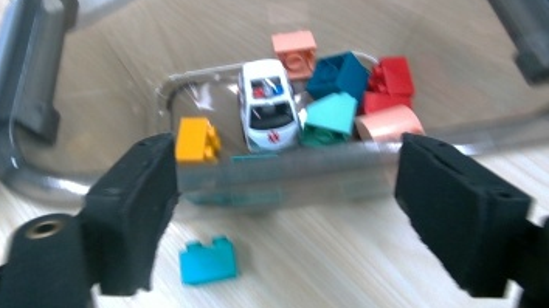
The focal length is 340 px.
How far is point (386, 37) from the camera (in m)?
0.301
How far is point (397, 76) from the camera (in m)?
0.241
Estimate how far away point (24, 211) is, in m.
0.245
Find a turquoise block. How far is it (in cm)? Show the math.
Location: (207, 262)
Opposite edges: (180, 266), (235, 256)
Span in pixels = √((235 - 180)² + (266 - 256)²) = 56 px
True span ≈ 3.2 cm
Distance from the camera = focal length · true span / span in pixels = 340 · 3.2 / 56 = 19.4 cm
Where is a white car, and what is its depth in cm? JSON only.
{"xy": [269, 104], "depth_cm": 22.8}
